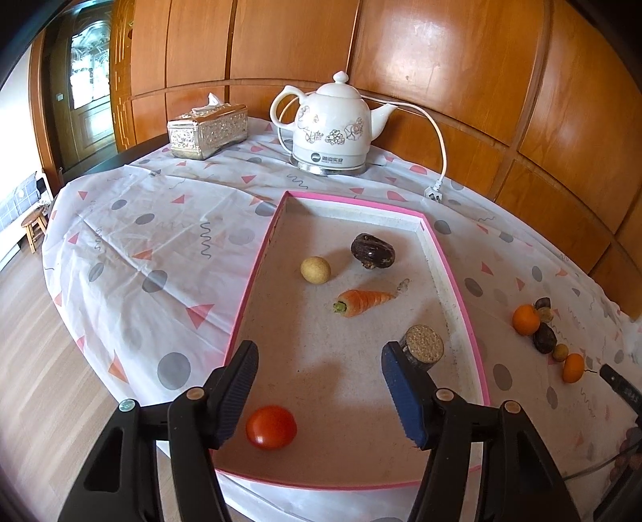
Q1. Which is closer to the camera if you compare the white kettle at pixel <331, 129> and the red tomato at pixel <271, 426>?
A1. The red tomato

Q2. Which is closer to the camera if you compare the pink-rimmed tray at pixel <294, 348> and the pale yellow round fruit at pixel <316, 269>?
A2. The pink-rimmed tray

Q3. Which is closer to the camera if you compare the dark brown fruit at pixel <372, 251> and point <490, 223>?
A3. The dark brown fruit at pixel <372, 251>

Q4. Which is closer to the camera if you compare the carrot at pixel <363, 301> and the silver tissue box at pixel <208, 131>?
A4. The carrot

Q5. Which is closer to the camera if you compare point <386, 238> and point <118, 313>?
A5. Point <118, 313>

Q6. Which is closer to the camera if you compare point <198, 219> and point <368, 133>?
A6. Point <198, 219>

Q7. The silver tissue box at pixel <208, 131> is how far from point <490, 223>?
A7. 59.9 cm

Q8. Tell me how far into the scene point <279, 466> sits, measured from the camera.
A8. 12.2 cm

